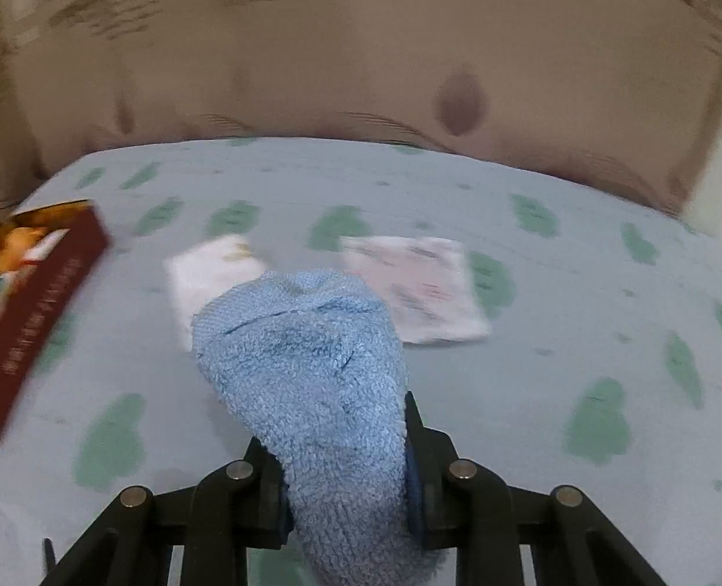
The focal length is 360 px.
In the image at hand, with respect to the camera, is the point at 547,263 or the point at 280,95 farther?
the point at 280,95

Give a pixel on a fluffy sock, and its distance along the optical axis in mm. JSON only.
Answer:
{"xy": [306, 376], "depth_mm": 100}

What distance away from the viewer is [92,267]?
0.853 feet

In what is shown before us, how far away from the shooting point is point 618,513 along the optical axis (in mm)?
122

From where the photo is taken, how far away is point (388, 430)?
93 mm

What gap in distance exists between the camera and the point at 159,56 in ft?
1.150

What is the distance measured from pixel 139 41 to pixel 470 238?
496mm

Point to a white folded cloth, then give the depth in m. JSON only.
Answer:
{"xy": [204, 274], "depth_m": 0.216}

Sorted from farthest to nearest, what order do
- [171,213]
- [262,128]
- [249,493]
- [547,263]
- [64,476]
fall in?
[262,128] → [171,213] → [547,263] → [64,476] → [249,493]

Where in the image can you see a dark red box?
[32, 323]

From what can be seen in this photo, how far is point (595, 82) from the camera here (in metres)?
0.263

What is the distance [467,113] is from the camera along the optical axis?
1.155 ft

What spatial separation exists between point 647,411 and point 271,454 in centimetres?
21.9

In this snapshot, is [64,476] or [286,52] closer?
[64,476]

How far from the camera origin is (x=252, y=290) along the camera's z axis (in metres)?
0.114

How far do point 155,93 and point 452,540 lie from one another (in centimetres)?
57.7

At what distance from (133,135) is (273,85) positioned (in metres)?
0.285

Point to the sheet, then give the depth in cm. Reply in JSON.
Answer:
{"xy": [556, 382], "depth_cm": 18.2}

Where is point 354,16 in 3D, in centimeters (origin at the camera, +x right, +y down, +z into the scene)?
(-0.4, -28.2, 28.6)

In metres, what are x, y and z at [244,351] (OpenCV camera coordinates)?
(-0.035, 0.017, 0.101)

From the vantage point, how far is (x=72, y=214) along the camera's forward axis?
0.266m
